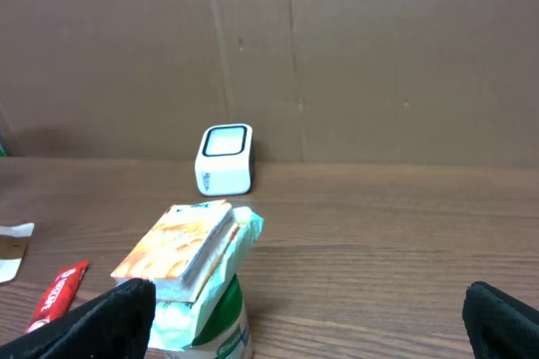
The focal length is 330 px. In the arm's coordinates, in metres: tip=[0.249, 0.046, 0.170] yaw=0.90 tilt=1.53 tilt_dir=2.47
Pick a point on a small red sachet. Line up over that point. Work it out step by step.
Small red sachet: pixel (59, 295)
Going straight down, the gripper lands: below the image
Error right in the image: about -0.281 m
Error up in the image: about 0.180 m
Image right, in the arm's axes = (cos(yaw), sin(yaw)) = (cos(0.90), sin(0.90)) = (0.622, 0.783)
Image up, in the arm's axes = (-sin(yaw), cos(yaw)) = (-0.783, 0.622)
Move = error right * image right + error up * image up = -0.281 * (0.622, 0.783) + 0.180 * (-0.783, 0.622) = (-0.316, -0.108) m
Goal = tip + move = (0.249, 0.046) + (-0.316, -0.108) = (-0.067, -0.062) m
Distance to move = sqrt((-0.316)^2 + (-0.108)^2) = 0.334 m
Lined up before moving (within 0.02 m)? 0.334 >= 0.02, so no
